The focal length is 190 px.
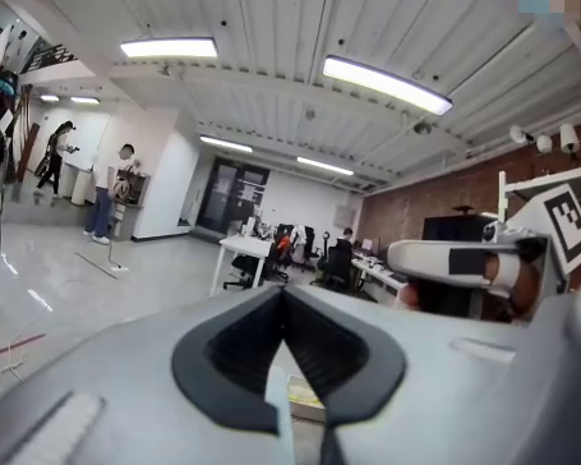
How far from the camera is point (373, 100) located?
1.921 m

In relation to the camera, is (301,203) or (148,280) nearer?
(148,280)

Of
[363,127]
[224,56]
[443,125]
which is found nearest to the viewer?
[224,56]

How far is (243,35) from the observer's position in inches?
49.82

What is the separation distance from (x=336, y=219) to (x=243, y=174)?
8.736ft

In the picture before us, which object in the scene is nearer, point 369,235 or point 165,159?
point 165,159

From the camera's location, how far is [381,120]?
201.0cm

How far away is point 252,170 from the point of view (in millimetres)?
4653

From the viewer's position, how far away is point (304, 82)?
1888mm

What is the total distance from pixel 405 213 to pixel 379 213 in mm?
993

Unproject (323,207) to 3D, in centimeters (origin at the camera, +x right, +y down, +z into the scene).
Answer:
(85.2, -62.2, 486.0)

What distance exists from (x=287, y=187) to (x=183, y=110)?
9.880 ft

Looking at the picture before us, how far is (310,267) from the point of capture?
5.492 m

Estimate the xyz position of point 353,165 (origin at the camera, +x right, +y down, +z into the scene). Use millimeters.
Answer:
(1410, -1450, 4000)

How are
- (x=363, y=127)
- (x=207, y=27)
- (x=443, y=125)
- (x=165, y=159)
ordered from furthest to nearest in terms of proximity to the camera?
(x=165, y=159), (x=363, y=127), (x=443, y=125), (x=207, y=27)

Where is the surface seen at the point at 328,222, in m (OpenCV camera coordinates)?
(0.977, -0.231, 4.889)

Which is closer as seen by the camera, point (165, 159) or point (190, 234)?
point (165, 159)

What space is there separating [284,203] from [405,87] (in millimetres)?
3782

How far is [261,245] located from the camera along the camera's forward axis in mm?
2752

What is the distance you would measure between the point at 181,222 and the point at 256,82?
13.623ft

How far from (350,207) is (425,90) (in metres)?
3.815

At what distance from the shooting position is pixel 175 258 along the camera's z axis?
3102 mm

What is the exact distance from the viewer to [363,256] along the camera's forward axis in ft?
13.160
